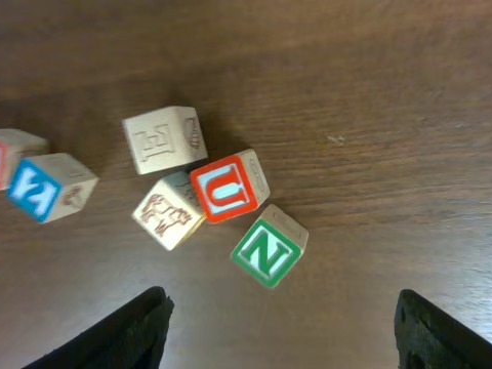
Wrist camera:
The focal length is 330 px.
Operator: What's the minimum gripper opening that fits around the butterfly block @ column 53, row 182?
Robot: 1.8 inches
